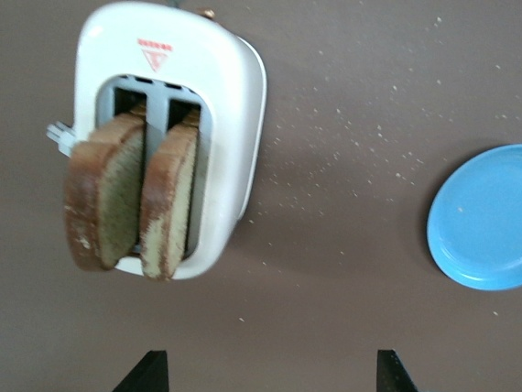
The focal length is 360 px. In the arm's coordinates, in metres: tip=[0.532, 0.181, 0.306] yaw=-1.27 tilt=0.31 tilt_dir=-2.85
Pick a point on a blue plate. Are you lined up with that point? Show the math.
Blue plate: pixel (505, 220)
Going straight down, the gripper lands at: (288, 178)
Gap right in the image ≈ 0.285 m
Gap up in the image ≈ -0.059 m
Image right, in the arm's axes = (cos(yaw), sin(yaw)) = (cos(-1.27), sin(-1.27)) = (0.296, -0.955)
Image up, in the arm's axes = (-sin(yaw), cos(yaw)) = (0.955, 0.296)
Move = gap right * image right + gap up * image up = 0.285 * (0.296, -0.955) + (-0.059) * (0.955, 0.296) = (0.028, -0.290) m
Goal = tip + move = (0.532, 0.181) + (0.028, -0.290) = (0.560, -0.109) m
Distance to move = sqrt(0.028^2 + (-0.290)^2) = 0.291 m
Lined up (within 0.02 m)? 0.291 >= 0.02, so no
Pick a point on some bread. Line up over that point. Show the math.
Bread: pixel (168, 183)
Going straight down, the gripper lands at: (288, 178)
Gap right in the image ≈ -0.068 m
Gap up in the image ≈ 0.060 m
Image right, in the arm's axes = (cos(yaw), sin(yaw)) = (cos(-1.27), sin(-1.27)) = (0.296, -0.955)
Image up, in the arm's axes = (-sin(yaw), cos(yaw)) = (0.955, 0.296)
Move = gap right * image right + gap up * image up = -0.068 * (0.296, -0.955) + 0.060 * (0.955, 0.296) = (0.037, 0.083) m
Goal = tip + move = (0.532, 0.181) + (0.037, 0.083) = (0.569, 0.264) m
Distance to move = sqrt(0.037^2 + 0.083^2) = 0.091 m
Lined up already (within 0.02 m)? 0.091 >= 0.02, so no
